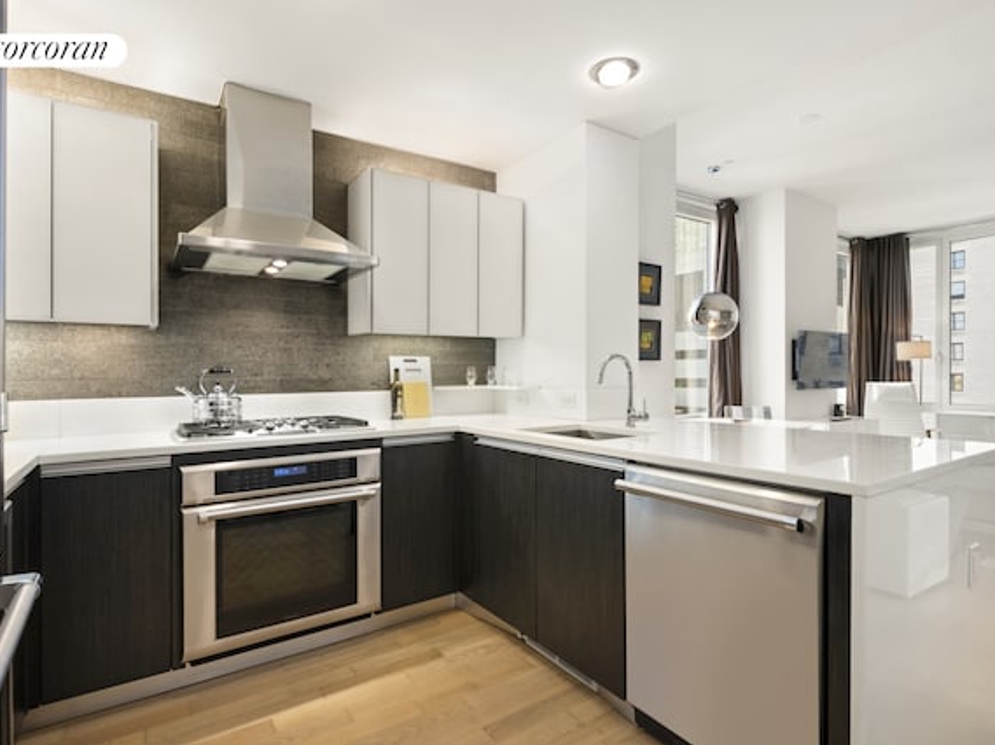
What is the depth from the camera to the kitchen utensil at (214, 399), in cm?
266.0
